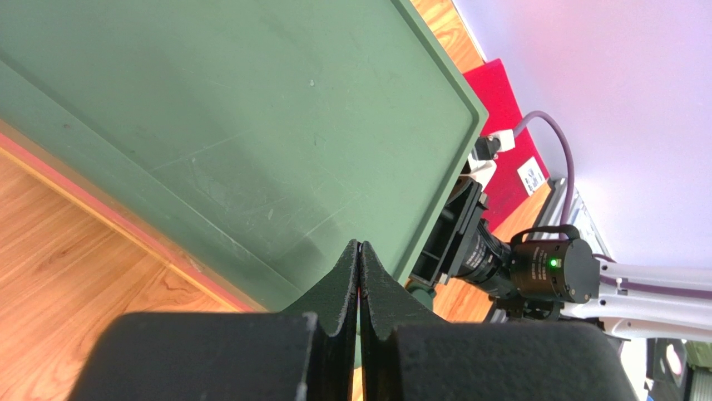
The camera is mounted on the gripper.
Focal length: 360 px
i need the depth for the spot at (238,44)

149 mm.

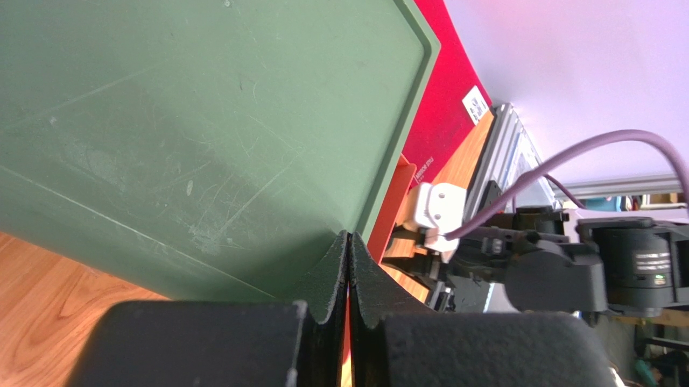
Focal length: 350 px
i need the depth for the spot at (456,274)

366 mm.

